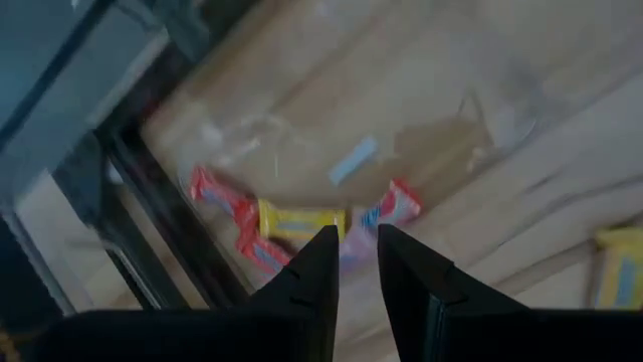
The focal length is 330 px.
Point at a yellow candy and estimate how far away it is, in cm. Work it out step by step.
Location: (286, 224)
Endpoints: (299, 239), (302, 209)
Size in pixels = √((302 − 299)² + (239 − 209)²) = 30 px
Physical size ≈ 2.0 cm
Distance from the camera = focal length × physical size ÷ size in pixels = 330 × 2.0 ÷ 30 = 22.0 cm
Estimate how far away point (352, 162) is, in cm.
21.5
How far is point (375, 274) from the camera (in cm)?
21.9
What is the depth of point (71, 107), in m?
0.269
